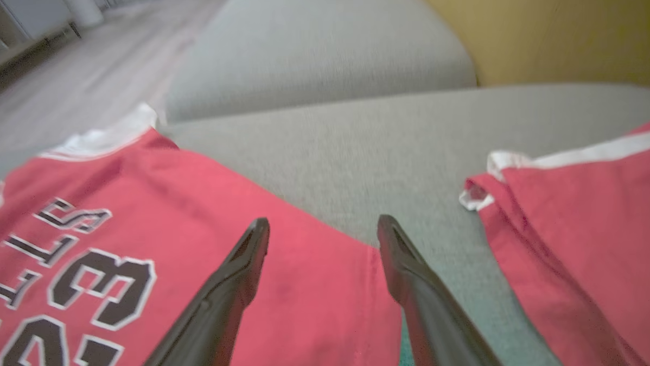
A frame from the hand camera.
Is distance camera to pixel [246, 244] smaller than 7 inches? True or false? true
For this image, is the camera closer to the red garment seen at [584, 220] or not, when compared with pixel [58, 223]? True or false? true
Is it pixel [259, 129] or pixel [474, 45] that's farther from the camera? pixel [474, 45]
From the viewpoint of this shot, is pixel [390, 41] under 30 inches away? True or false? true
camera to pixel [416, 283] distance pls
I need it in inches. approx. 3.0 inches
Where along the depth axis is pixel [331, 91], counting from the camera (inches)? approx. 17.6 inches
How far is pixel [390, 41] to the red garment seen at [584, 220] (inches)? approx. 16.8 inches
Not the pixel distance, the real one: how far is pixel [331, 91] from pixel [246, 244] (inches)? approx. 15.5 inches
